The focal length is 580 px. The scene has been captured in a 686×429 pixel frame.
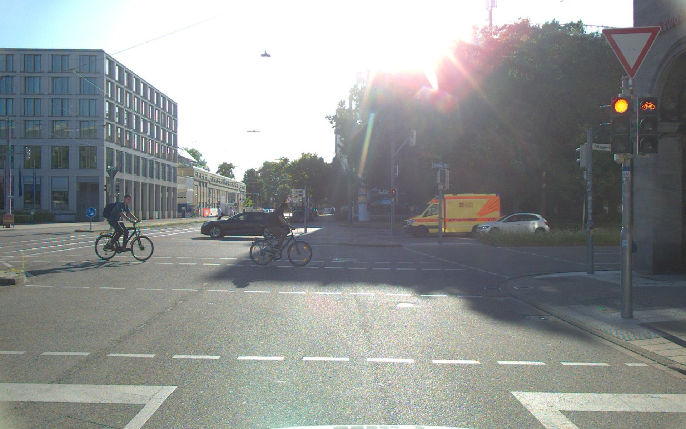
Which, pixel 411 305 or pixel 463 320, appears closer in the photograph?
pixel 463 320

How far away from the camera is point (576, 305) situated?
9961mm

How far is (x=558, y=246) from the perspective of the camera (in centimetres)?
2391

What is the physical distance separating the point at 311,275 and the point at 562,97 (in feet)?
115

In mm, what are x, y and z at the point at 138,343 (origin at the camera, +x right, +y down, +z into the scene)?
(-2506, 1504, 6880)

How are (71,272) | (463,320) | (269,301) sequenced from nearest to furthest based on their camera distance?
(463,320) → (269,301) → (71,272)

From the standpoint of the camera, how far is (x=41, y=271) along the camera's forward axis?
45.5 ft

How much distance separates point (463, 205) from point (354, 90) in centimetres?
1829

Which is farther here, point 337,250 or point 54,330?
point 337,250

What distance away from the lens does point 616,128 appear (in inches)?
335

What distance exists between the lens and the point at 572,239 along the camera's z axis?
24568 millimetres

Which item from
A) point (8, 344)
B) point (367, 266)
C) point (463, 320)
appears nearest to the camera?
point (8, 344)

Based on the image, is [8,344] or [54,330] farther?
[54,330]

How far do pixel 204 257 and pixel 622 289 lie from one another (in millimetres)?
12274

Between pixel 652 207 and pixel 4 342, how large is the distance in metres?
13.4

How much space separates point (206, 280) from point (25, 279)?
3.56m

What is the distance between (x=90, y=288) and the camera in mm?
11184

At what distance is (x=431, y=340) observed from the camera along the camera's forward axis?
7.24m

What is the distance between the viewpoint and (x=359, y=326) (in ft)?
26.4

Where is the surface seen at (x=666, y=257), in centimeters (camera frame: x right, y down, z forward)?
(756, 105, 1371)

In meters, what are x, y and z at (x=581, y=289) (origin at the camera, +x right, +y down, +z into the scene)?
(4.66, 1.50, 11.54)

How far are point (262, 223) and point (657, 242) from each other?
10214 millimetres

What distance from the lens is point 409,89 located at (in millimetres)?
45897
